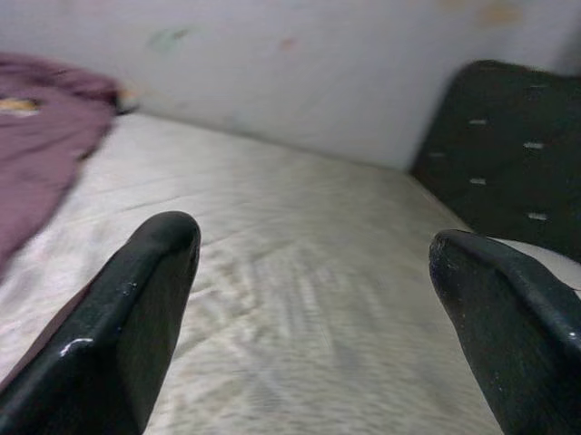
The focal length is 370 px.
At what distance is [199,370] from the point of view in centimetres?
52.1

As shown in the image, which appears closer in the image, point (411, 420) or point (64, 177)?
point (411, 420)

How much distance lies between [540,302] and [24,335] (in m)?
0.60

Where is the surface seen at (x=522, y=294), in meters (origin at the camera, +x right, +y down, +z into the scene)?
(0.042, 0.014, 0.067)

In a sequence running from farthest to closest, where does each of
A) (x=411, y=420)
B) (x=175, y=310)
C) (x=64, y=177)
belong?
(x=64, y=177)
(x=411, y=420)
(x=175, y=310)

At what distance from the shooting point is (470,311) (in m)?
0.08

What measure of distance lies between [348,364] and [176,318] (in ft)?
1.89

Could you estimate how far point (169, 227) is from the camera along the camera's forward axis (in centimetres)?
8.9

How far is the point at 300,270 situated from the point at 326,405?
0.32 m

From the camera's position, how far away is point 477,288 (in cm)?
8.0

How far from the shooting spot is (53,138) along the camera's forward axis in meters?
0.94

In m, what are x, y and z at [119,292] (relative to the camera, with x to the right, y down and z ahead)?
(-0.030, 0.013, 0.064)

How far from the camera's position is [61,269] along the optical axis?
61.0cm

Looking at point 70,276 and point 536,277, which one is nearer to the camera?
point 536,277

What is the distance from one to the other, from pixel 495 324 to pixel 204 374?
51.4 cm

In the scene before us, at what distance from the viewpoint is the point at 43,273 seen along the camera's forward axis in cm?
59.4

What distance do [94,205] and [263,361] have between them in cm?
50.9

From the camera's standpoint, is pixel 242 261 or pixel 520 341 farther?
pixel 242 261

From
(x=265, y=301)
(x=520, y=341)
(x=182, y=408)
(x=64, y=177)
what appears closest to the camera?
(x=520, y=341)

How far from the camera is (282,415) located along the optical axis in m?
0.50

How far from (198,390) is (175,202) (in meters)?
0.51

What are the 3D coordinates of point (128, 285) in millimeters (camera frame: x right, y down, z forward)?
(-29, 12, 66)

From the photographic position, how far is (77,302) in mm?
63
